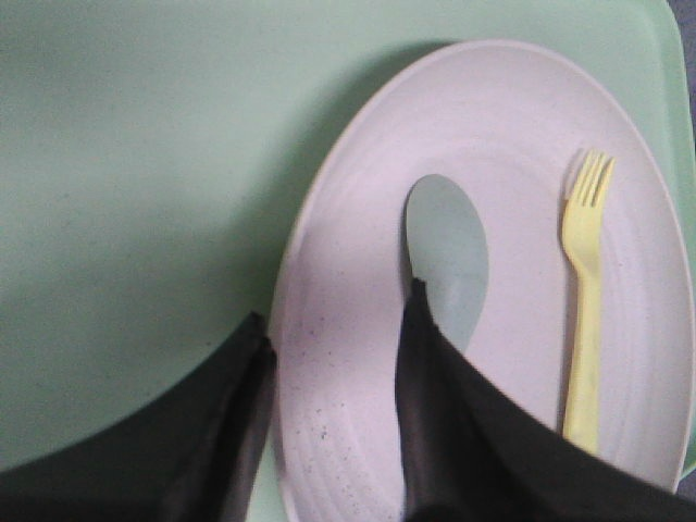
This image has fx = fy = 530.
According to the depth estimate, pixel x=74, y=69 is 14.2 centimeters from the camera.
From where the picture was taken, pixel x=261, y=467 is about 16.5 centimeters away.
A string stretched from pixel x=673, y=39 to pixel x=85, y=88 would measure 32.0 centimeters.
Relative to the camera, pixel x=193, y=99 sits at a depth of 15.9 centimeters.
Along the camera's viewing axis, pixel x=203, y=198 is 15.8 centimeters out.
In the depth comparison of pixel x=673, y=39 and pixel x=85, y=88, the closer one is pixel x=85, y=88.
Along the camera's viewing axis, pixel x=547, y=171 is 24.5 centimeters out.
